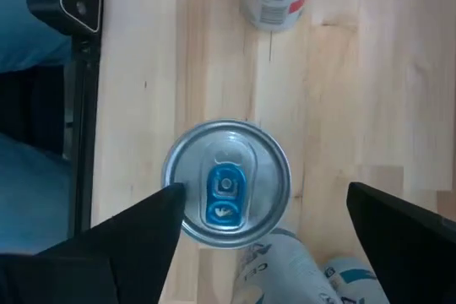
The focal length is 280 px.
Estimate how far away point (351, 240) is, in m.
0.240
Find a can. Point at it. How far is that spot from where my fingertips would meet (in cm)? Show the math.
Where the fingertips would meet: pixel (273, 196), depth ≈ 10.9 cm
Can: pixel (226, 160), depth ≈ 11.1 cm
Forward = object depth - fingertip depth = 11.1 - 10.9 = 0.2 cm
Right of the fingertips ≈ -1.9 cm
Down from the fingertips ≈ -1.4 cm
Straight-line distance = √(forward² + right² + down²) = √(0.2² + (-1.9)² + (-1.4)²) = 2.4 cm
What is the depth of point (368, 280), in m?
0.188
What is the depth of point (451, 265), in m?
0.061
